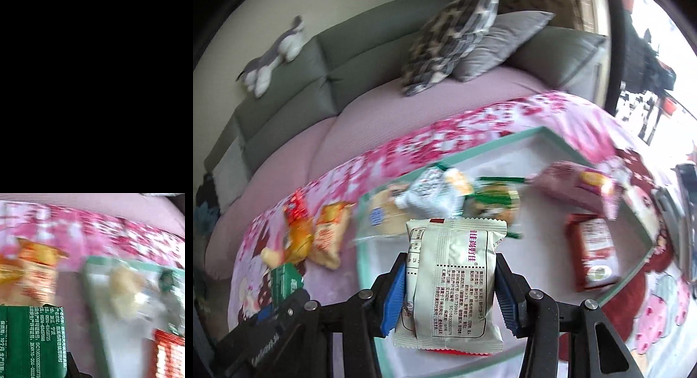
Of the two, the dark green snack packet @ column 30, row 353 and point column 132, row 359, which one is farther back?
point column 132, row 359
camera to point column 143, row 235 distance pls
roughly 40.5 centimetres
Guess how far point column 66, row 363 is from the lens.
roughly 9.6 centimetres
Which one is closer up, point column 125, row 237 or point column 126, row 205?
point column 125, row 237
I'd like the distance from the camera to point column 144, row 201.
roughly 51.9 centimetres
